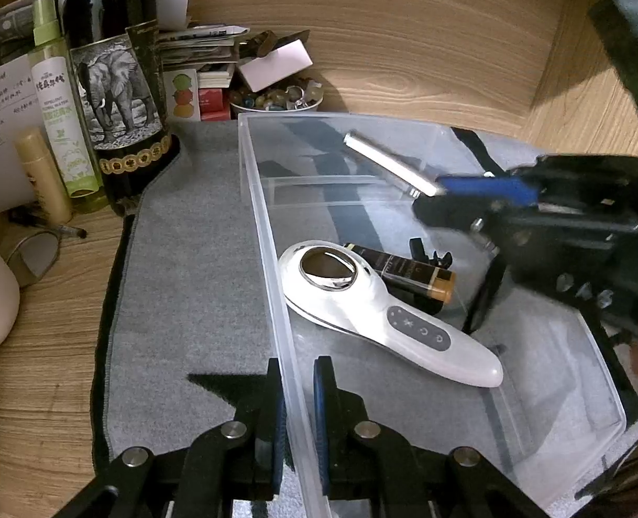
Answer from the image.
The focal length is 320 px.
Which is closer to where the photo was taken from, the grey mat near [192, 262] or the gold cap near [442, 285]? The gold cap
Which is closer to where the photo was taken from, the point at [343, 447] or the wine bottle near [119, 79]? The point at [343, 447]
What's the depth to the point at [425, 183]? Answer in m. 0.155 metres
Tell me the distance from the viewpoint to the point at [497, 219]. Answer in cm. 11.1 centimetres
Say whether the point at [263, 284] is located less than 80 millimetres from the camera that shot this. No
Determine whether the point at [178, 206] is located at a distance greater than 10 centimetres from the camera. Yes
